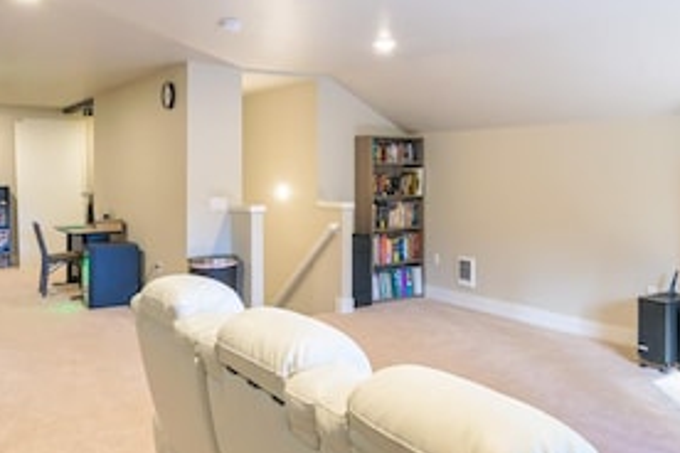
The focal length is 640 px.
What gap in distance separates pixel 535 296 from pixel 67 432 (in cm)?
380

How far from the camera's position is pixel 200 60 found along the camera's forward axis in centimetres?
529

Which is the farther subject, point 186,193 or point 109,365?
point 186,193

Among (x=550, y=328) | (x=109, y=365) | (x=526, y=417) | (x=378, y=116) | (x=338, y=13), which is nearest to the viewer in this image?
(x=526, y=417)

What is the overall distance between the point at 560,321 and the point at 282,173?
9.79ft

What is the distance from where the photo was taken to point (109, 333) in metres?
5.17

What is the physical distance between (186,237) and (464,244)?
8.49 feet

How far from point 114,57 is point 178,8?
1.84 metres

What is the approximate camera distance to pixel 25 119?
29.1ft

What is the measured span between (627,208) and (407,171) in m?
2.20

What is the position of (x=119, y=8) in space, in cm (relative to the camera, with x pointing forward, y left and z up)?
(375, 134, 134)

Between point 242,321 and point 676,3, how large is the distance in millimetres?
2858

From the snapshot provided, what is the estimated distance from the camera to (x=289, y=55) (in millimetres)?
4976

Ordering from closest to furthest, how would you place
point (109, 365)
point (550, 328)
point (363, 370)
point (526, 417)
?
point (526, 417)
point (363, 370)
point (109, 365)
point (550, 328)

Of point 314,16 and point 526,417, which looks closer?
point 526,417

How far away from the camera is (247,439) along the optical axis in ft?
4.95

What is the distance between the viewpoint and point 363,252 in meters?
6.02

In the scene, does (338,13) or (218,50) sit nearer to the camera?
(338,13)

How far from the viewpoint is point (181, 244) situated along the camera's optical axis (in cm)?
566

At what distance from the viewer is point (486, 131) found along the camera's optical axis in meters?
5.83

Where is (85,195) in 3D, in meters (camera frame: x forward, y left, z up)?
(8.89, 3.57, 0.47)

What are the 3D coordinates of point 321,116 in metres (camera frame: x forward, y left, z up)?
(5.96, 0.18, 1.06)

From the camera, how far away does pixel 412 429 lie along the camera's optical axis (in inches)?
36.5
